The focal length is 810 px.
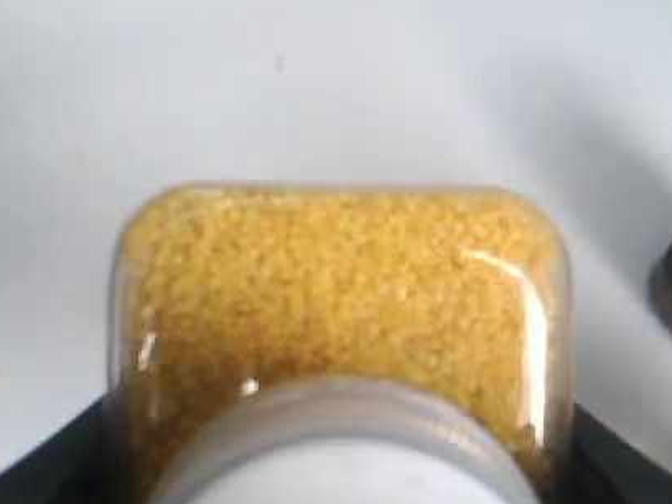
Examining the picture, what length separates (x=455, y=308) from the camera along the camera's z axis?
103 mm

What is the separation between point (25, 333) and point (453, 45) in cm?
33.7

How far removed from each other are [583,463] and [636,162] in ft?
1.528

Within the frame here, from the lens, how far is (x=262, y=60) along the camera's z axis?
514mm

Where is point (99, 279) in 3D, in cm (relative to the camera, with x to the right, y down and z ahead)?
(-11.9, 1.4, 40.7)

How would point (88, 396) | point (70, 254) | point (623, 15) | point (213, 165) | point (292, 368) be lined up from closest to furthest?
point (292, 368), point (88, 396), point (70, 254), point (213, 165), point (623, 15)

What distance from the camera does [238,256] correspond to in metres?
0.104

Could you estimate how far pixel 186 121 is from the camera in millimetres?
475

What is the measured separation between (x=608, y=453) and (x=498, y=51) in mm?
496

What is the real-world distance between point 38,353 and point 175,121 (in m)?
0.161

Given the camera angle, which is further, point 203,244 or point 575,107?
point 575,107

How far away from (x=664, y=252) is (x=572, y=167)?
0.082 meters

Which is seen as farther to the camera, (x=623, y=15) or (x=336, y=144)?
(x=623, y=15)

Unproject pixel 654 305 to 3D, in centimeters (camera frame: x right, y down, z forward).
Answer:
(17.9, 3.0, 46.1)

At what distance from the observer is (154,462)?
0.101 meters

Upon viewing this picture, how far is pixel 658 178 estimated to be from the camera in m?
0.521

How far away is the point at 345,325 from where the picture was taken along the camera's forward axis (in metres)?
0.103

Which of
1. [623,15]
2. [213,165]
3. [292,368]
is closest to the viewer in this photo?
[292,368]

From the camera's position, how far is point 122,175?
0.445m

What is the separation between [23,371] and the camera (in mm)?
374

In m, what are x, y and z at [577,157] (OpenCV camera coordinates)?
(0.153, -0.060, 0.519)

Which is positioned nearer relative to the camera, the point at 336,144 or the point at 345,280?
the point at 345,280

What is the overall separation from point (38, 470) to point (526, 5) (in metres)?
0.565
